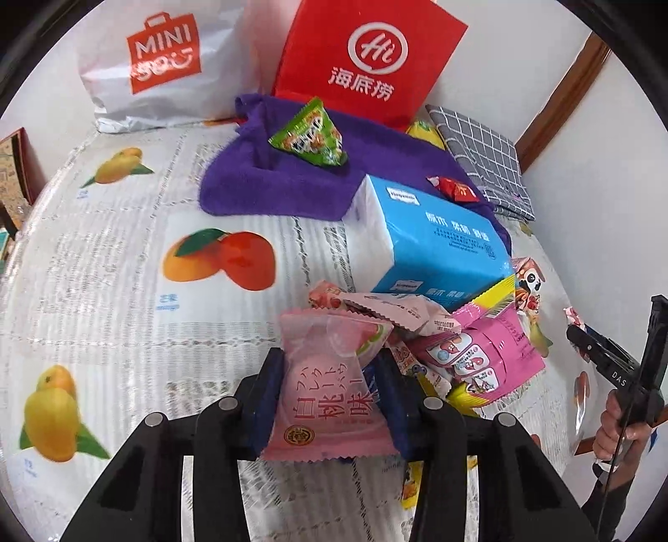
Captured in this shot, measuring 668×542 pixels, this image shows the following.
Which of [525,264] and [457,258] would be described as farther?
[525,264]

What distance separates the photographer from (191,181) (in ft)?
0.642

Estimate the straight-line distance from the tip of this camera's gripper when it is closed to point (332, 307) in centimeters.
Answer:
3.4

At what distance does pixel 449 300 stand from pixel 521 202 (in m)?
0.487

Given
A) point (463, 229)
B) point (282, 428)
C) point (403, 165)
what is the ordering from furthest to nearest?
point (403, 165), point (463, 229), point (282, 428)

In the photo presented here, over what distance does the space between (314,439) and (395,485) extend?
0.287 ft

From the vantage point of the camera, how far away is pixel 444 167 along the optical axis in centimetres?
36.6

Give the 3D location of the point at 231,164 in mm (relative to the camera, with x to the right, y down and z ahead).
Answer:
(-76, -98, 173)

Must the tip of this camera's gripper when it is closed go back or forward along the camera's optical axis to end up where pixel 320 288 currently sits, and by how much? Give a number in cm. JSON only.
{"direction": "forward", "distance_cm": 3.6}

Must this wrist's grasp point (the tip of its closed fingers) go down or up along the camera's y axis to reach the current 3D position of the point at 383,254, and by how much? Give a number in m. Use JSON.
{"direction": "up", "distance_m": 0.057}

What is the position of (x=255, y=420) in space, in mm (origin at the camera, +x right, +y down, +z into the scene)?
(-23, 40, 70)

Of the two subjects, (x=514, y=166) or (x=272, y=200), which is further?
(x=514, y=166)

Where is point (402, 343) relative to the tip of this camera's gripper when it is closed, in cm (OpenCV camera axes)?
(4.8, 0.0, 2.9)

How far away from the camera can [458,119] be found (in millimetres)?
400

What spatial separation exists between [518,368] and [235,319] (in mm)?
194

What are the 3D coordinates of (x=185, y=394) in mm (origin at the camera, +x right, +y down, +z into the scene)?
(-80, 58, 118)

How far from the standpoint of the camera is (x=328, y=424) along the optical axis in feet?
0.308

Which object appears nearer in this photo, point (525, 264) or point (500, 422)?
point (500, 422)

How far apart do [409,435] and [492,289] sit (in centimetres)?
14.5

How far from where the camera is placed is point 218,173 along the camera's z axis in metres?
0.170

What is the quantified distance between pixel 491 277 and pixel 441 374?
0.289ft

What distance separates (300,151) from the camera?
24.9cm

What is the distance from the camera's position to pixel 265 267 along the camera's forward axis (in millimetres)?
178

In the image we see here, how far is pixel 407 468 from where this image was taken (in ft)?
0.428

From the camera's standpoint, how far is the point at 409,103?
0.309 meters

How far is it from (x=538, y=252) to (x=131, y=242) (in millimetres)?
663

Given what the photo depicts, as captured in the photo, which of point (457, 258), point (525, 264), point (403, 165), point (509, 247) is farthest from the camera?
point (403, 165)
